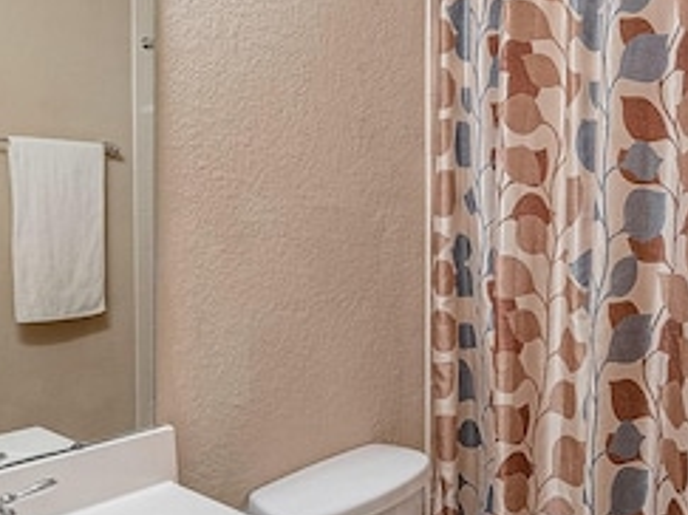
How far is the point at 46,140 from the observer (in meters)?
1.30

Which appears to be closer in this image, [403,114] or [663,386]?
[663,386]

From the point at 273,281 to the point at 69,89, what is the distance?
55 centimetres

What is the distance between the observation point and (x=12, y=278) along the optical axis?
4.21 feet

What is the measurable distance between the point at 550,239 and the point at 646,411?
452 millimetres

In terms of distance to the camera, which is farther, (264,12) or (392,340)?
(392,340)

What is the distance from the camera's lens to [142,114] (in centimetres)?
137

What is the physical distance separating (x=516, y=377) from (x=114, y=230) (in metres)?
1.00

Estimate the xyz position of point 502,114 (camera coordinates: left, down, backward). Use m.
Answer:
(-0.40, -0.36, -1.76)

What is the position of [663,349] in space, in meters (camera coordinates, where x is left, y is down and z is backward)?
(-0.69, 0.19, -1.50)

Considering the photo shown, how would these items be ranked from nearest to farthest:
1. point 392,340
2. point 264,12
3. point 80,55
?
point 80,55 < point 264,12 < point 392,340

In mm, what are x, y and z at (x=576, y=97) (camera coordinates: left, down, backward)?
(-546, -374, -1625)

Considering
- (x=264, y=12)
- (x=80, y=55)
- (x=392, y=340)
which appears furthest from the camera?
(x=392, y=340)

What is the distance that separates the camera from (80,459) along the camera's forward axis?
131 centimetres

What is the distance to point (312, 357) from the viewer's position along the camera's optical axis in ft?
5.55

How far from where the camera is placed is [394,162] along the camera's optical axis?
1.88 metres

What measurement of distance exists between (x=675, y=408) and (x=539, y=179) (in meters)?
0.61

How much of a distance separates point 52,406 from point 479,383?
104 cm

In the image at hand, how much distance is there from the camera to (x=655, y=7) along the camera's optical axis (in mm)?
1487

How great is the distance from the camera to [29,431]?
4.23 ft

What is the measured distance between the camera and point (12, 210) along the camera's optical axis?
1.27m

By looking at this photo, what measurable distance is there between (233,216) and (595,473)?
972mm
